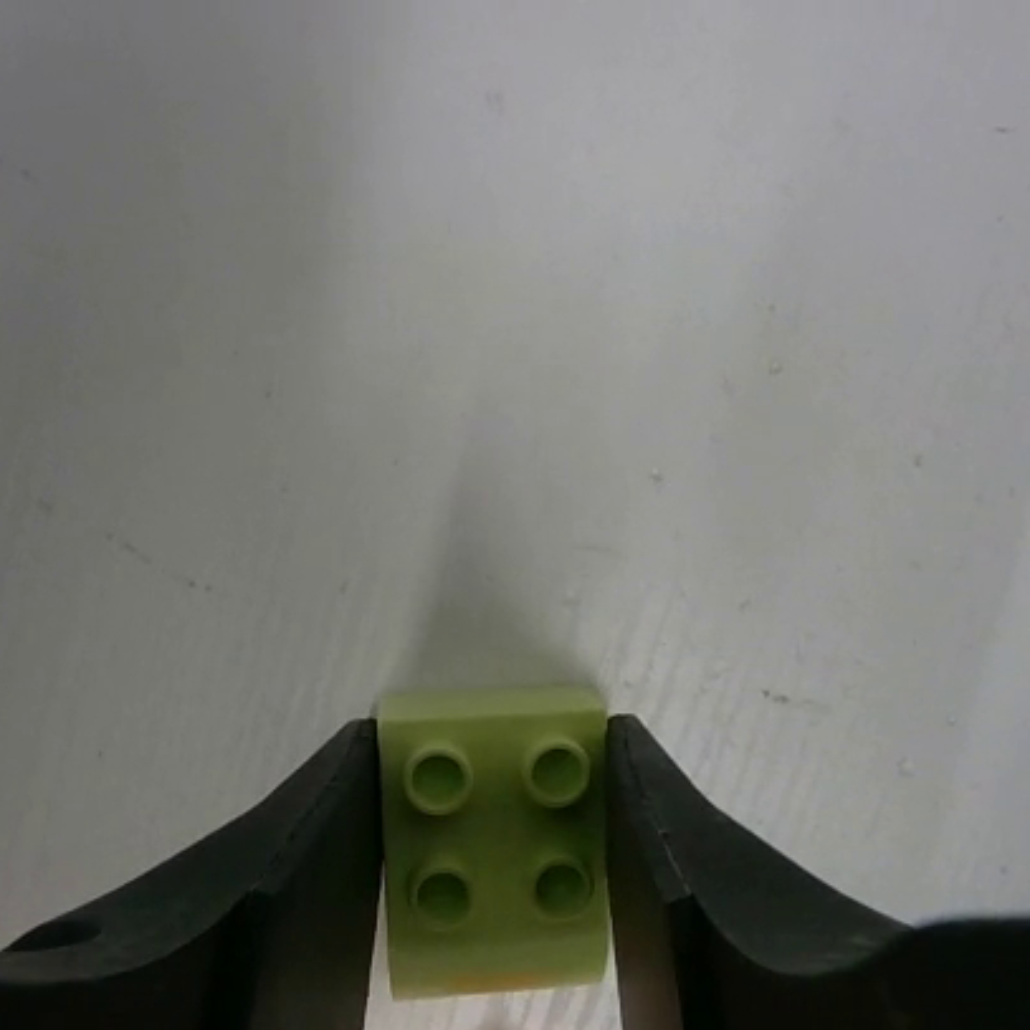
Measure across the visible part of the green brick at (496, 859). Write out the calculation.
True size ~ 4.3 cm
Opposite edges: (490, 690), (501, 989)
Size in the image = sqrt((501 - 490)**2 + (989 - 690)**2) = 299 px
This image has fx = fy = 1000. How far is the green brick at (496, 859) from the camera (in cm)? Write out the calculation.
Distance from the camera = focal length * true size / size in the image = 1000 * 4.3 / 299 = 14.4 cm
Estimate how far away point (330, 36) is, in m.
0.14
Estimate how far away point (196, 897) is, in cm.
8.4
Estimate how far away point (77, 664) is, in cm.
14.6
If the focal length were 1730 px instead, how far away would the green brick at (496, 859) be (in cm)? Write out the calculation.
Distance from the camera = focal length * true size / size in the image = 1730 * 4.3 / 299 = 24.9 cm
